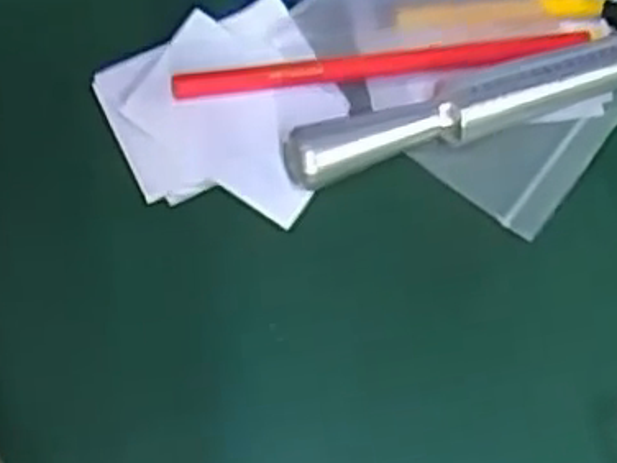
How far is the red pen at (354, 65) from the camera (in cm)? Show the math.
Opposite edges: (170, 86), (592, 38)
Actual span across the line of sight: about 15.6 cm
Apparent span = sqrt((592 - 170)^2 + (86 - 38)^2) = 425 px
Focal length: about 940 px
Distance = focal length * actual span / apparent span = 940 * 15.6 / 425 = 34.5 cm
